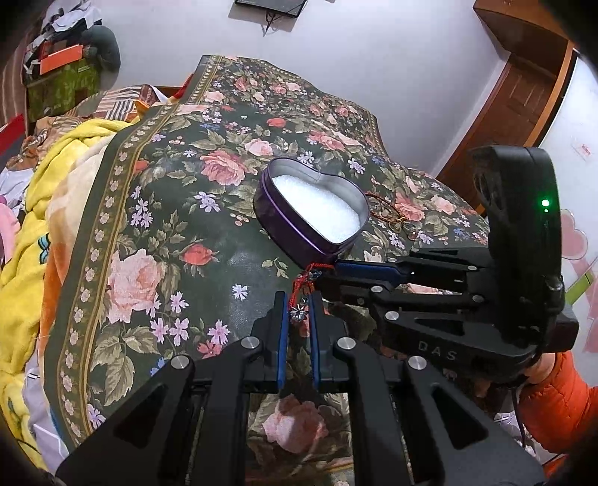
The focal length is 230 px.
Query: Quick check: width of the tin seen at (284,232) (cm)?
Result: 9.0 centimetres
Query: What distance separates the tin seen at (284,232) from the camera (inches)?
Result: 6.6 inches
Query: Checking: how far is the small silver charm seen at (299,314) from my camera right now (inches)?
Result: 5.5 inches
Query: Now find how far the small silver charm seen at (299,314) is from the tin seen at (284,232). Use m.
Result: 0.060 metres
